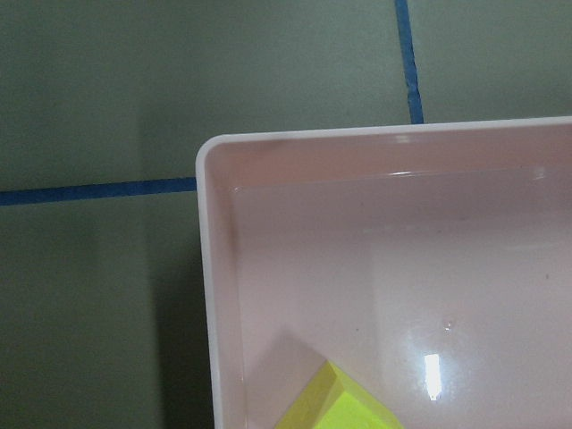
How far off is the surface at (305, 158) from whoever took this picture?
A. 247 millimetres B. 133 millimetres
A
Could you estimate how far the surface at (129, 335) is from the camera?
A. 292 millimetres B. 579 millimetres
A
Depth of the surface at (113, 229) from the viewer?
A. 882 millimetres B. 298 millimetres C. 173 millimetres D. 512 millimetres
B
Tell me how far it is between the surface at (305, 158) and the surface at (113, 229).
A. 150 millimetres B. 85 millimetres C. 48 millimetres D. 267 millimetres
A
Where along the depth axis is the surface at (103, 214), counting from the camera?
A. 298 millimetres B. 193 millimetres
A
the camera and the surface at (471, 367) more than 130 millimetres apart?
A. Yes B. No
A
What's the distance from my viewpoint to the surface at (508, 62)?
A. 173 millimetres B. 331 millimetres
B
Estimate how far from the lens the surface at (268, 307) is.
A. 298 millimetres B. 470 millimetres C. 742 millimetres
A
